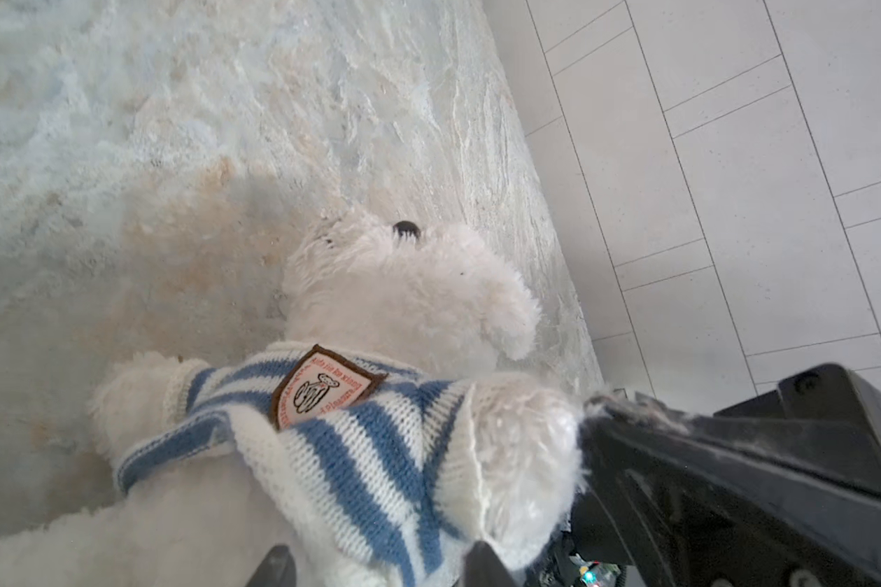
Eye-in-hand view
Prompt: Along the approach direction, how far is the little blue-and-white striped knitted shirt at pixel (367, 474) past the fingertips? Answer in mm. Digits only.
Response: 29

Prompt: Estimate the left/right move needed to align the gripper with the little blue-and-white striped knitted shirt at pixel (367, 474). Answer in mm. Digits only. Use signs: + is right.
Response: -2

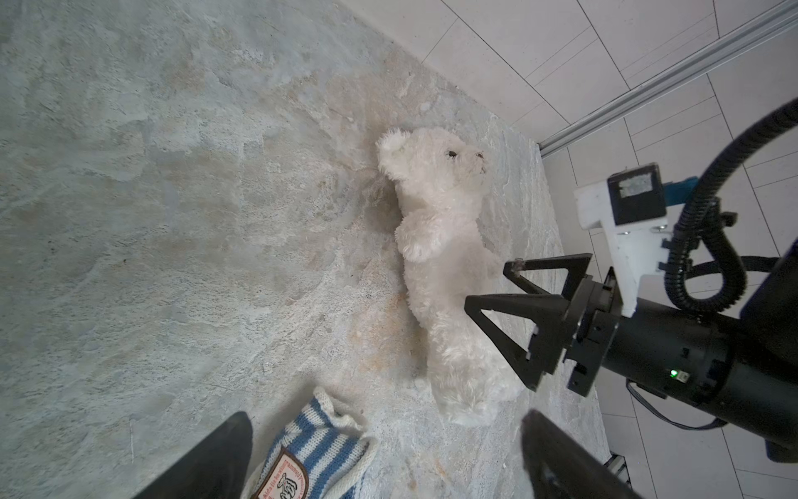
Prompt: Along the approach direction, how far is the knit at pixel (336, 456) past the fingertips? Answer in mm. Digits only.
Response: 70

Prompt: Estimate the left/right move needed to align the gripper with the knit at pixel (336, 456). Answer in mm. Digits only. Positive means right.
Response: -35

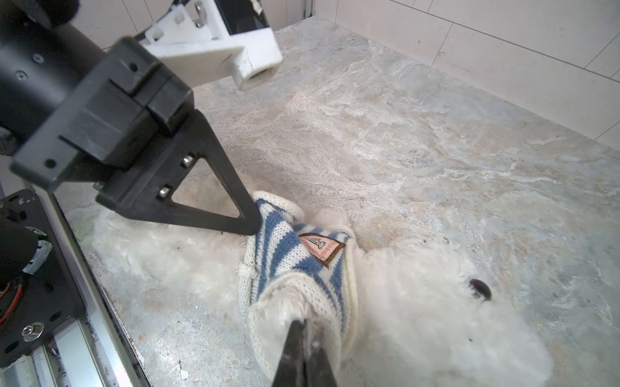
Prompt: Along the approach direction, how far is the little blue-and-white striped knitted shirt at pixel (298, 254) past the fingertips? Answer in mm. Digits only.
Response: 44

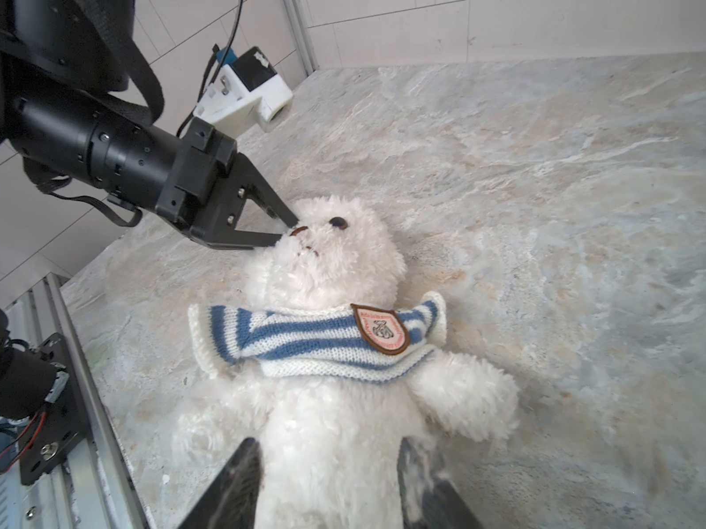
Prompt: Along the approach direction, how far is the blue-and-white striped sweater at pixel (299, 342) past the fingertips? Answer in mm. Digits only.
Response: 78

